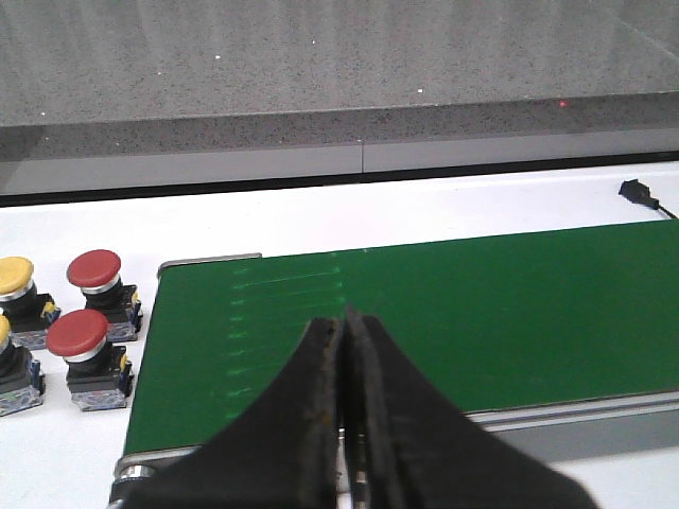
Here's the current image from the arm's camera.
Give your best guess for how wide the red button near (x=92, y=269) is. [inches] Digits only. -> 1.4
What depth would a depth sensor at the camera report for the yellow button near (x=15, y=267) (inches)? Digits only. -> 15.4
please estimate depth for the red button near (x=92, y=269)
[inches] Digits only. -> 15.2
